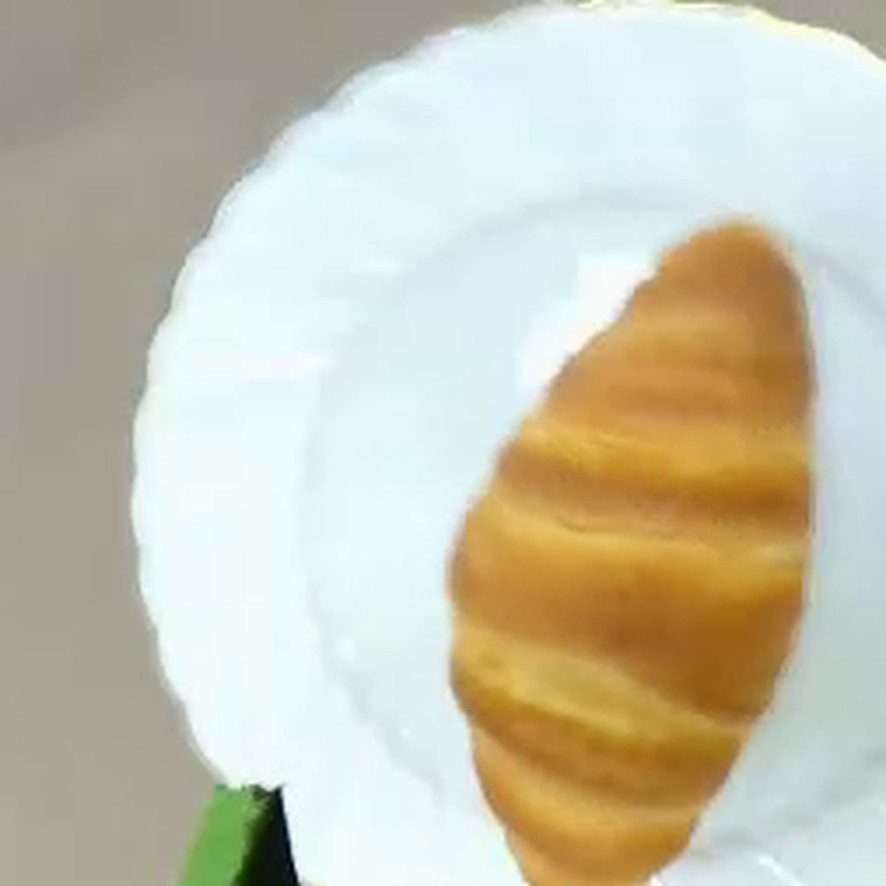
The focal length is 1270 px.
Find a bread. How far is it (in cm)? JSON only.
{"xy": [635, 537], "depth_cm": 22.2}
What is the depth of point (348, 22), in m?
0.265
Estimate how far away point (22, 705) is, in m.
0.318
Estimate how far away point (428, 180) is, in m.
0.255
